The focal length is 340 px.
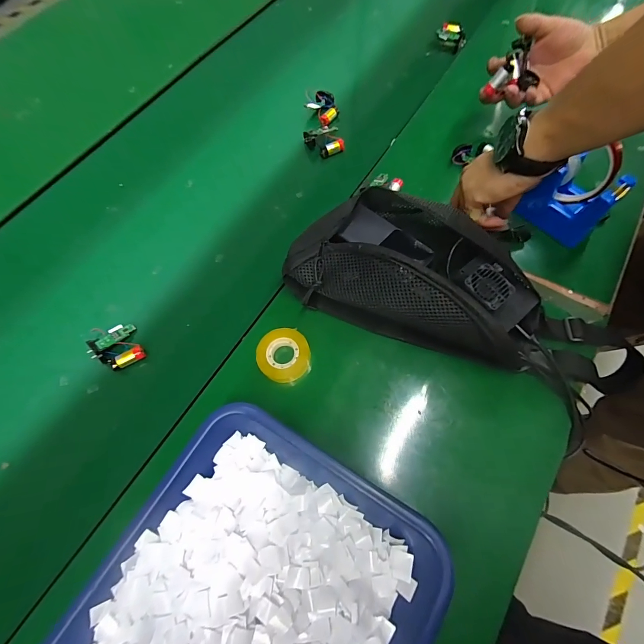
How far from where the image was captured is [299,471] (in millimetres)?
334

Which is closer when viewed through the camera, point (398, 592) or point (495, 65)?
point (398, 592)

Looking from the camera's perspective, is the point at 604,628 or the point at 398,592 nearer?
the point at 398,592

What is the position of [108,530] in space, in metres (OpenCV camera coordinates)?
(-0.214, 0.209, 0.338)

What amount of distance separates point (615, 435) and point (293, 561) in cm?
54.8

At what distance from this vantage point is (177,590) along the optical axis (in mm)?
280

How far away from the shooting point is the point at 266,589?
0.912 feet

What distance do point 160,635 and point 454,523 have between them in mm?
265

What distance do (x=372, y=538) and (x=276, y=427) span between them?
13.0 cm

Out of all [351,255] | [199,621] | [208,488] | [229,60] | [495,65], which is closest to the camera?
[199,621]

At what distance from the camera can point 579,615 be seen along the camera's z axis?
868 mm

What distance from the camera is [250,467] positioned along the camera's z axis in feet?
1.100

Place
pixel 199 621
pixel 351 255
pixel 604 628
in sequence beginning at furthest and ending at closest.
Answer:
pixel 604 628, pixel 351 255, pixel 199 621

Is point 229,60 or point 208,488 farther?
point 229,60

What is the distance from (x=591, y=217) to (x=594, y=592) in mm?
1054

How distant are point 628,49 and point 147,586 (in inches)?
20.74

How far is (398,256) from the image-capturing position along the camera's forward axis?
13.89 inches

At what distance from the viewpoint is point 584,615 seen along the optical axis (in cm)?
86.9

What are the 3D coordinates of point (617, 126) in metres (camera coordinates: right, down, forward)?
(0.213, -0.140, 0.243)

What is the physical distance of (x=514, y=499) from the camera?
31.5 cm

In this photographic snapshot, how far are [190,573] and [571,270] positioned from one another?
1.695 ft

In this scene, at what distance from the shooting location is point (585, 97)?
24.8 cm

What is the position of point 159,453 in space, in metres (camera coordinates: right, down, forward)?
(-0.172, 0.139, 0.358)
